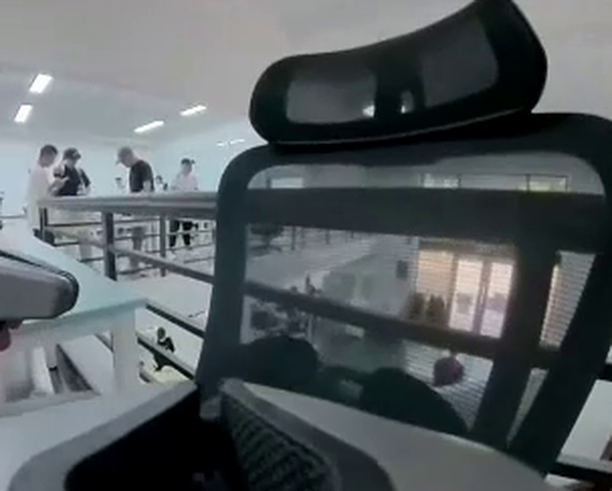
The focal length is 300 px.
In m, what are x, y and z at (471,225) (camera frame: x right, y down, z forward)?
(0.178, -0.020, 0.326)

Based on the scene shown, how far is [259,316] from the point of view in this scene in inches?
17.56

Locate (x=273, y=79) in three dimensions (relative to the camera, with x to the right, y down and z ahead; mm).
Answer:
(-37, -238, 406)

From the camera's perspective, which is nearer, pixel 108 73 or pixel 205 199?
pixel 205 199

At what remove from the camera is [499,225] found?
312 mm

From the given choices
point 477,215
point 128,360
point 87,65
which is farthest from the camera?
point 87,65

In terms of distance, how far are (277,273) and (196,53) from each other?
12.137ft

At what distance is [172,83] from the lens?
2927mm

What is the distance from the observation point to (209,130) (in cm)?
621.6

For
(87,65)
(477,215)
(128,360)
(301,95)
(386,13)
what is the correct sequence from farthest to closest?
(386,13), (87,65), (128,360), (301,95), (477,215)

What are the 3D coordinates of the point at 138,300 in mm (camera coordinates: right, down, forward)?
(-401, 140, 660)

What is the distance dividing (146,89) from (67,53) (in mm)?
905

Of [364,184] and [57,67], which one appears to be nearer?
[364,184]

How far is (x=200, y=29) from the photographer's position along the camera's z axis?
2988mm

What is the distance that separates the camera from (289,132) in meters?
0.41

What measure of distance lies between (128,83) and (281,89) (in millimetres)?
3015

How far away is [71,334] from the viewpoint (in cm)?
53.4

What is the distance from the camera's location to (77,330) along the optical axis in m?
0.55

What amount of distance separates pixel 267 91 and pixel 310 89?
2.37 inches

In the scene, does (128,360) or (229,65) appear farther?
(229,65)

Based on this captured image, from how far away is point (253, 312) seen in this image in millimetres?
449

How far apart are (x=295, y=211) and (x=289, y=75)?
0.647ft

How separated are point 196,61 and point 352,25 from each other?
225.0cm
